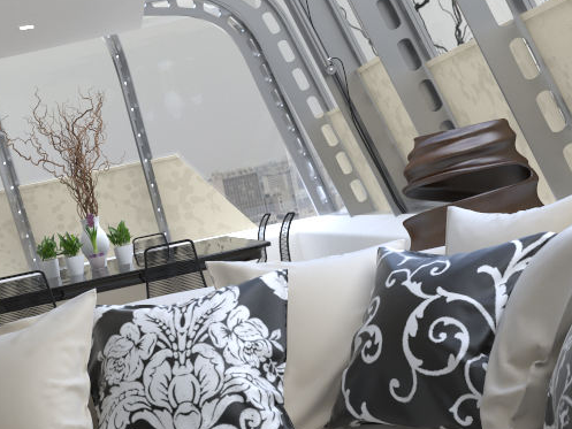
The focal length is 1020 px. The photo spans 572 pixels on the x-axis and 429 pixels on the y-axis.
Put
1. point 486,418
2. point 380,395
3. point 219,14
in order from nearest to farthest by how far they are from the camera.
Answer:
1. point 486,418
2. point 380,395
3. point 219,14

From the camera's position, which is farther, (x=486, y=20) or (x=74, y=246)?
(x=74, y=246)

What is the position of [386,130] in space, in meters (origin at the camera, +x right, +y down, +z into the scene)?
(0.79, -0.66, 8.02)

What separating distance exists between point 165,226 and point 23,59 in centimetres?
242

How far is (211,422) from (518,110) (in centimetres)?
305

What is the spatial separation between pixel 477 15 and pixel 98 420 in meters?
3.15

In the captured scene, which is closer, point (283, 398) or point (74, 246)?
point (283, 398)

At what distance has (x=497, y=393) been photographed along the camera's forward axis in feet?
6.93

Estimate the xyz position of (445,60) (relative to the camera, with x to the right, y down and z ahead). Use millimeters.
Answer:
(973, -938, 6182)

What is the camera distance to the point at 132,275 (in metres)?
7.26

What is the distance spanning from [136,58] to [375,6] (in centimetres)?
511

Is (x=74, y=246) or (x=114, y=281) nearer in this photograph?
(x=114, y=281)

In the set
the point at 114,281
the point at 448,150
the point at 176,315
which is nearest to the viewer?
the point at 176,315

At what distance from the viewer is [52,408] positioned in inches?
98.9

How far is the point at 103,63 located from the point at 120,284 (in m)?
4.49

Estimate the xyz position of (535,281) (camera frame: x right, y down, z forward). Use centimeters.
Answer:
(52, 14, 211)

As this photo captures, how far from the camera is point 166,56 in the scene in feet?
36.5

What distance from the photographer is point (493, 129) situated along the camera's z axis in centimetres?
417

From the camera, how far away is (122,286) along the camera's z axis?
7.28 meters

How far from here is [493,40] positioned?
502cm

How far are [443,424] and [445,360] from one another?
15 centimetres

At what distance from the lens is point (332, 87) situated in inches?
316

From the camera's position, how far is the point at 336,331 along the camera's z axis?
2.75 meters
